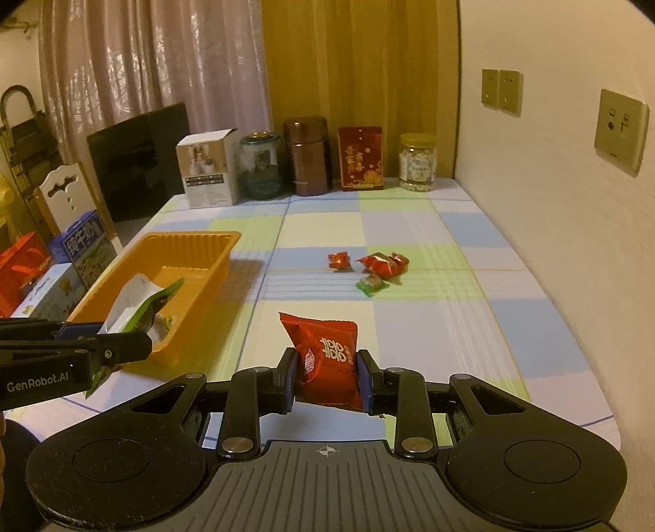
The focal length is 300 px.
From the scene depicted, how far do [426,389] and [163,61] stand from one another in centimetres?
194.0

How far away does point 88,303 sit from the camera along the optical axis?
372 mm

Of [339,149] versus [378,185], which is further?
[378,185]

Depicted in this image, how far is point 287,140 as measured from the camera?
0.693 metres

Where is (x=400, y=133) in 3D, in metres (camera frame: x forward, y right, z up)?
(0.745, 0.201, 0.406)

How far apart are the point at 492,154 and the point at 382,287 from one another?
0.419m

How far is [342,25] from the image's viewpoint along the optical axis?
56.2cm

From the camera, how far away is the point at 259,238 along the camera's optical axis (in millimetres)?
609

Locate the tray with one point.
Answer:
(192,246)

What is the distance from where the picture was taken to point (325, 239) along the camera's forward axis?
1.918 ft

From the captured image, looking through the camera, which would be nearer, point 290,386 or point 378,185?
point 290,386

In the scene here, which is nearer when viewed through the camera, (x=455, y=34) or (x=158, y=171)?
(x=455, y=34)

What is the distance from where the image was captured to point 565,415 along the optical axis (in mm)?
249

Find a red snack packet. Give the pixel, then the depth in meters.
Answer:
(327, 352), 0.131 meters

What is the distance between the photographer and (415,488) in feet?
0.142

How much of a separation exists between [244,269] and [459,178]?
0.643 metres

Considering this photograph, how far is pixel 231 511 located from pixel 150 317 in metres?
0.186

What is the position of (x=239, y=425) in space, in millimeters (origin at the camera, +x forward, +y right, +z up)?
(64, -20, -33)

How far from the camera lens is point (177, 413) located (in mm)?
64
